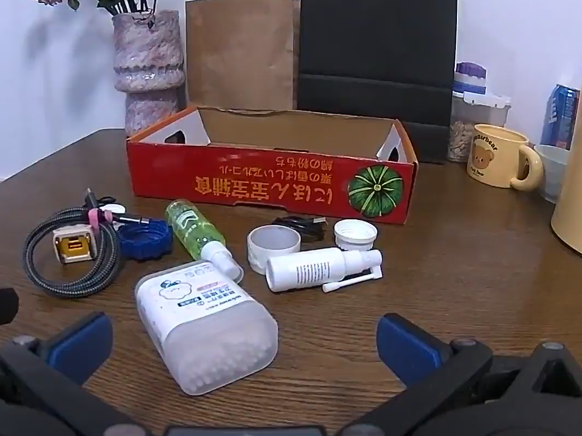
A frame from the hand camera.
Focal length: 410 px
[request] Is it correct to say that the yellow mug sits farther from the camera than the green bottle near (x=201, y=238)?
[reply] Yes
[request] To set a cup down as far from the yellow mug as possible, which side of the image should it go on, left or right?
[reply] Left
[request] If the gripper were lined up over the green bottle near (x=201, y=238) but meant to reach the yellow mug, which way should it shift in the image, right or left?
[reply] Right
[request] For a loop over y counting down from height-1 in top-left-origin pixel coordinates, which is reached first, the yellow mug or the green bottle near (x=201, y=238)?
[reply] The green bottle
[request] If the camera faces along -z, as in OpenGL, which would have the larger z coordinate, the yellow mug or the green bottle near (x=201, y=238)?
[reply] The green bottle
